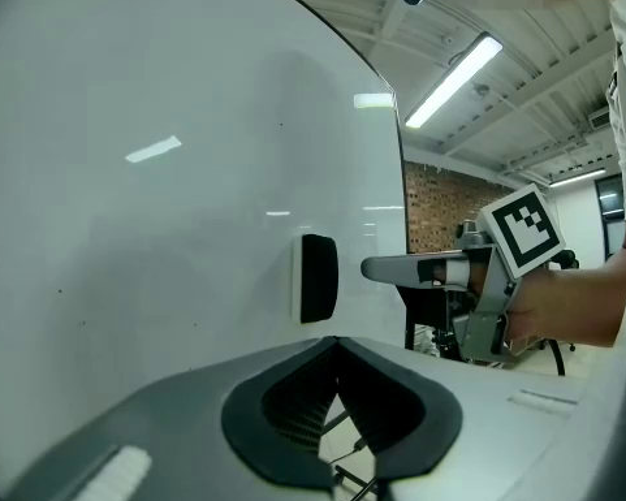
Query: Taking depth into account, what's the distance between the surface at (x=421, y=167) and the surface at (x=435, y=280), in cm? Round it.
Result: Approximately 327 centimeters
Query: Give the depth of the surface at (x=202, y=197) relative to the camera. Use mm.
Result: Approximately 192 millimeters
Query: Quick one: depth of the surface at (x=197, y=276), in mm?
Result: Approximately 188 millimeters
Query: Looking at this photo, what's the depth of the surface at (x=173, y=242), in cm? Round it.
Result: Approximately 17 centimeters
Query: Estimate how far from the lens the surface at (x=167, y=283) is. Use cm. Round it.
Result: Approximately 17 centimeters
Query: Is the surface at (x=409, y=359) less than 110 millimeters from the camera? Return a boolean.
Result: True
